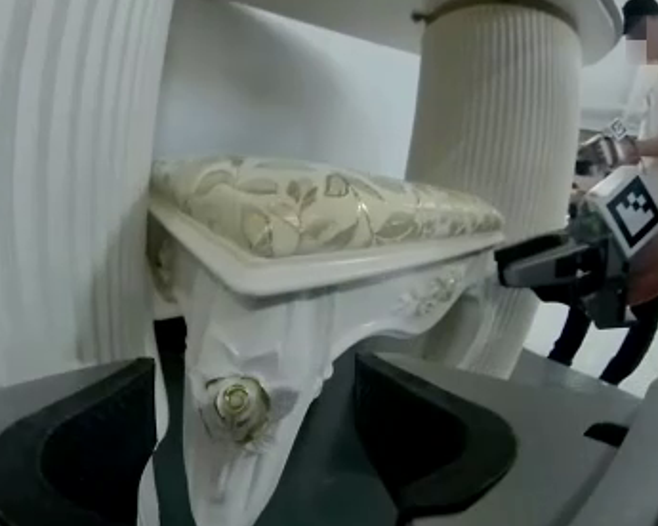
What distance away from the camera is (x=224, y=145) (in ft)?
1.760

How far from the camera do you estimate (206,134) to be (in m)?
0.507

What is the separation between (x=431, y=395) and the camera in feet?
0.216

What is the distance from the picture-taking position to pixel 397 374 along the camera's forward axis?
0.078m

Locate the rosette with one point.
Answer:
(239,403)

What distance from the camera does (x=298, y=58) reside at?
544mm
